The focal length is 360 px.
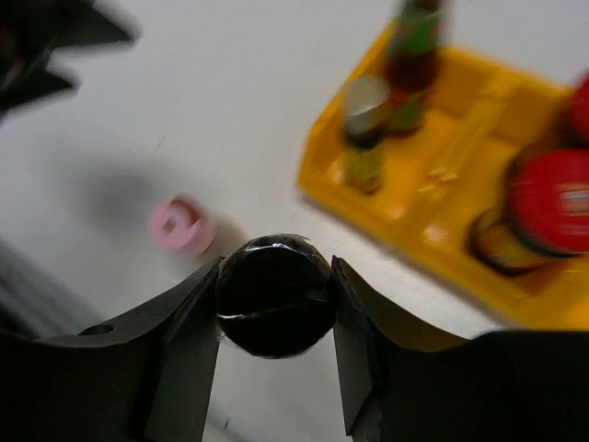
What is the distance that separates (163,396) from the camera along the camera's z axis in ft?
0.248

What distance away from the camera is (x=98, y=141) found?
0.467 metres

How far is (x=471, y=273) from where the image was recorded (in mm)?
304

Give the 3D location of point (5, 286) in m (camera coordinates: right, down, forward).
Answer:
(-0.361, 0.075, 0.443)

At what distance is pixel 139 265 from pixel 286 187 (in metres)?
0.190

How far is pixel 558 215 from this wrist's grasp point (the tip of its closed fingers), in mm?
178

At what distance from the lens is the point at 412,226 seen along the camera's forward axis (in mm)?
314

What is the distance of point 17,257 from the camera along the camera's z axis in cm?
45.0

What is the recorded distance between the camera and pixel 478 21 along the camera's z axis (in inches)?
16.16

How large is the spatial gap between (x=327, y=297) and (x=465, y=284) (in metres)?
0.234

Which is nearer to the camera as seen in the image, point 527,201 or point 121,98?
point 527,201

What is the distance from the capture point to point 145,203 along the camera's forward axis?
42.9 centimetres

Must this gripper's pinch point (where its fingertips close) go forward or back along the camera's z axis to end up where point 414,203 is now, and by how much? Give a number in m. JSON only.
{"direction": "forward", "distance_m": 0.154}

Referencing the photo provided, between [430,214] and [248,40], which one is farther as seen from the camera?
[248,40]

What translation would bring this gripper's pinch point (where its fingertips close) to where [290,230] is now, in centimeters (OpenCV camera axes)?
(0.2, -1.2, 23.7)

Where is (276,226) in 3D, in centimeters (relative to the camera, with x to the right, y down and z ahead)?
(-2.0, 0.0, 39.0)

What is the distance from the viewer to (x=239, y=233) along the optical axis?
1.300ft

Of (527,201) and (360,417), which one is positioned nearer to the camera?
(360,417)

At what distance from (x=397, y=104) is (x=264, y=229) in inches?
7.21

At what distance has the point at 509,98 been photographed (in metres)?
0.316

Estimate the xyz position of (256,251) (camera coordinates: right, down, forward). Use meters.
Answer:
(-0.013, 0.009, 0.123)

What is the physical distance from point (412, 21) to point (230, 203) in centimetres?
25.1

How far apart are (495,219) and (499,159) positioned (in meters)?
0.127

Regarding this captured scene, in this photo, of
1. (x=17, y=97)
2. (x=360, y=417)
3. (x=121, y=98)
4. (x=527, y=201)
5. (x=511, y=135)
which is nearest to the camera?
(x=360, y=417)

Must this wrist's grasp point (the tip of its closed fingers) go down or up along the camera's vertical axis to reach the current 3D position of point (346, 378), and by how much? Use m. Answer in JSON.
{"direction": "down", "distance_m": 0.027}

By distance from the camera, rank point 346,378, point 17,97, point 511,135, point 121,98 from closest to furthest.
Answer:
1. point 346,378
2. point 17,97
3. point 511,135
4. point 121,98

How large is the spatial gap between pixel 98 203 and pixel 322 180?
0.285 metres
